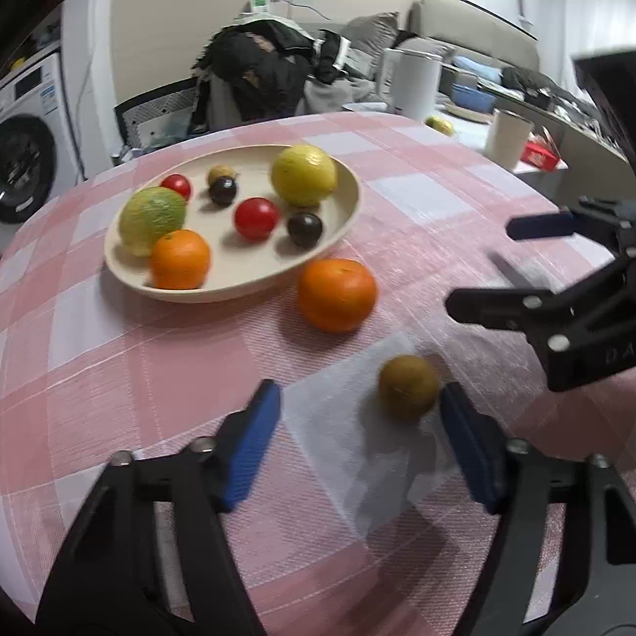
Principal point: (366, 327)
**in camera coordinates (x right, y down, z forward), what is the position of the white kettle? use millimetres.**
(145, -633, 633)

